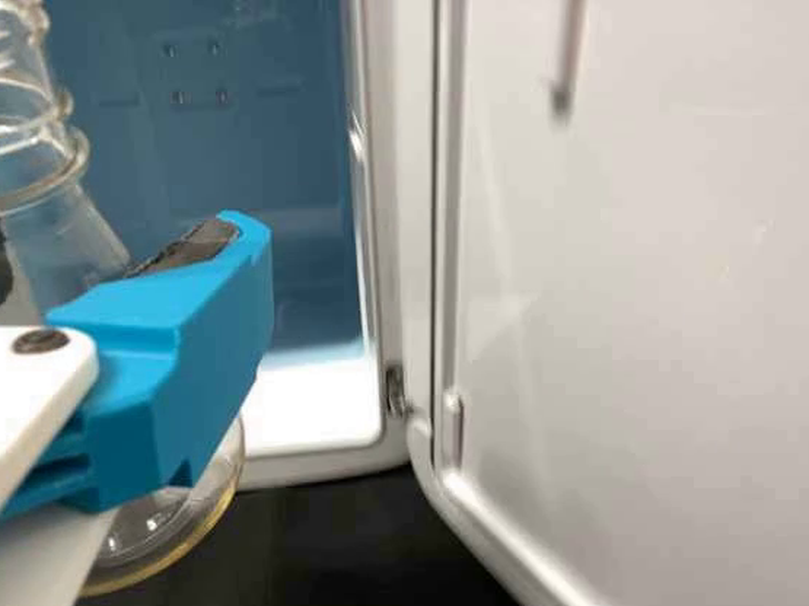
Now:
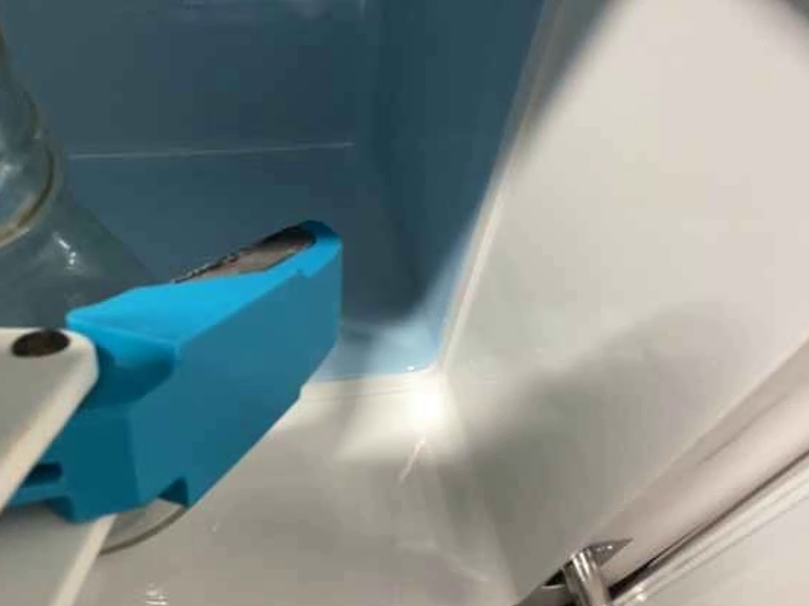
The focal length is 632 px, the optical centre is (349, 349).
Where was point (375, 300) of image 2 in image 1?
[339, 336]
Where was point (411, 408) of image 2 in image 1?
[348, 374]
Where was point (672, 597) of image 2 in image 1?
[408, 374]
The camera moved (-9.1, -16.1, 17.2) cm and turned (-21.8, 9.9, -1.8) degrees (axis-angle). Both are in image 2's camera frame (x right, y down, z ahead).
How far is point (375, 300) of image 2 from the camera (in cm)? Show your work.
In image 1: (339, 336)
Lens distortion: small
Corrected for the turn = (339, 336) rotated by (21.8, -9.9, 1.8) degrees = (226, 75)
Shift in y = 75 - 300 = -225 px
Pixels from centre = 75 - 349 = -274 px
Depth = (focal length · move down - pixels from centre · move ahead) / shift = (632 · (-16.1) - (-274) · 17.2) / (-225) = (-10175.2 - (-4712.8)) / (-225) = -5462.4 / (-225) = 24.3 cm
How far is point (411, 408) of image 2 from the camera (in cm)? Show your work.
In image 1: (348, 374)
Lens distortion: small
Corrected for the turn = (348, 374) rotated by (21.8, -9.9, 1.8) degrees = (236, 121)
Shift in y = 121 - 408 = -287 px
Pixels from centre = 121 - 349 = -228 px
Depth = (focal length · move down - pixels from centre · move ahead) / shift = (632 · (-16.1) - (-228) · 17.2) / (-287) = (-10175.2 - (-3921.6)) / (-287) = -6253.6 / (-287) = 21.8 cm
